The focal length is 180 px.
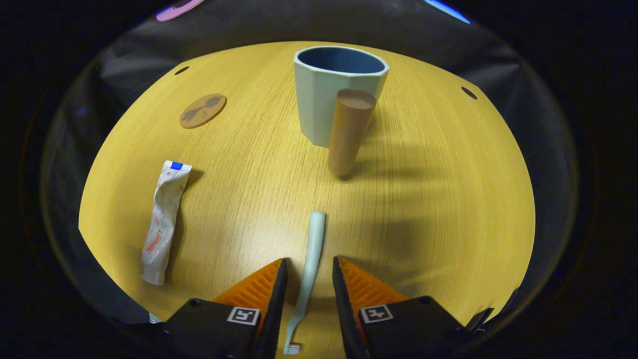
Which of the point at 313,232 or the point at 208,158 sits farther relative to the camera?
the point at 208,158

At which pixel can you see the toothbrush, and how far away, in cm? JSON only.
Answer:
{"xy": [312, 251], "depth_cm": 14.1}

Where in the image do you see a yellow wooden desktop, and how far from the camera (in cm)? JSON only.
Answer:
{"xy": [426, 207], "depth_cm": 16.8}

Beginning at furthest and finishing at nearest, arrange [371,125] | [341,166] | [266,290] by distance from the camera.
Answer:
1. [371,125]
2. [341,166]
3. [266,290]

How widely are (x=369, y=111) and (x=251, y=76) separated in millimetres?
292

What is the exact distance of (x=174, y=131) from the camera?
0.21 meters

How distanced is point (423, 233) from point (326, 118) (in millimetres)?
161

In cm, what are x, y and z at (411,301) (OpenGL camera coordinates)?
(4.9, -7.0, -6.2)

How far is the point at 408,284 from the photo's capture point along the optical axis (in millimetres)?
133

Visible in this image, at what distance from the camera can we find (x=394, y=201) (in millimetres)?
171

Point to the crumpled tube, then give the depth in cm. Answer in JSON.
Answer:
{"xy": [163, 220], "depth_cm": 13.3}

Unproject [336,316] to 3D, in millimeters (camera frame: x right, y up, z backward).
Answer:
(19, -144, -119)

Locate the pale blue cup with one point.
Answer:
(332,95)

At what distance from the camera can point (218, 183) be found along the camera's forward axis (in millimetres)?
173

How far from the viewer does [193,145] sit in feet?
0.64

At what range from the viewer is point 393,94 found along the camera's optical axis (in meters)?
0.25

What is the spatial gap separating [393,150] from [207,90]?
0.34m

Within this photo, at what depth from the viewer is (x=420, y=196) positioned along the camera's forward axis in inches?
6.83

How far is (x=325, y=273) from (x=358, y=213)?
0.07 meters

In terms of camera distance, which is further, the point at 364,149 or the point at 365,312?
the point at 364,149

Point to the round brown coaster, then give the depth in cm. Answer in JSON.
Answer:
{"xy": [202, 110], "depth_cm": 22.0}

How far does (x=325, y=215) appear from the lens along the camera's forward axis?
0.16m
